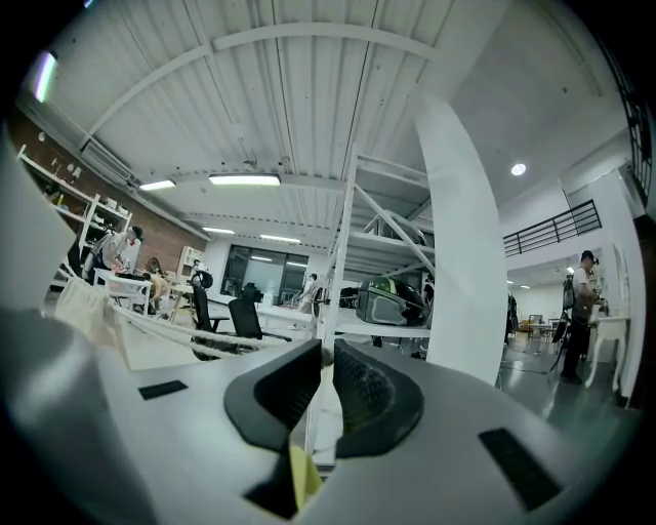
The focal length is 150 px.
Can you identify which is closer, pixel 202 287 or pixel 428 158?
pixel 428 158

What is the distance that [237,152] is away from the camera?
1.817 metres

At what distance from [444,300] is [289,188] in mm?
2905

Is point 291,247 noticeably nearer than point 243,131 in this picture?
No

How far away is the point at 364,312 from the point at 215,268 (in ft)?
18.889

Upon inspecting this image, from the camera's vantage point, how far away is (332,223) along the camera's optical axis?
12.762 ft

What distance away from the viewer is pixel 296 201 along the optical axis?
3.092m

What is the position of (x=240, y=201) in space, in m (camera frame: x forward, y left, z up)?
(3.241, 2.114, 1.493)

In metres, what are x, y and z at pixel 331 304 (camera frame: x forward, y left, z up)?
(0.613, -0.008, -0.160)

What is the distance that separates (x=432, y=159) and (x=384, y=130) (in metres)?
1.097

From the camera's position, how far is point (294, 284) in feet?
16.505

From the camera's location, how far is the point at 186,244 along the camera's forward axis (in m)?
4.213

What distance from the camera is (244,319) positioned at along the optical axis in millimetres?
1183

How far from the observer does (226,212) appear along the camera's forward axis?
3854mm

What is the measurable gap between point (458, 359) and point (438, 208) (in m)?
0.658

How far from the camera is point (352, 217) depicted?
137.6cm

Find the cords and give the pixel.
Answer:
[174,330]

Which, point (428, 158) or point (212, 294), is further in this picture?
point (212, 294)

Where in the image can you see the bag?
[87,304]
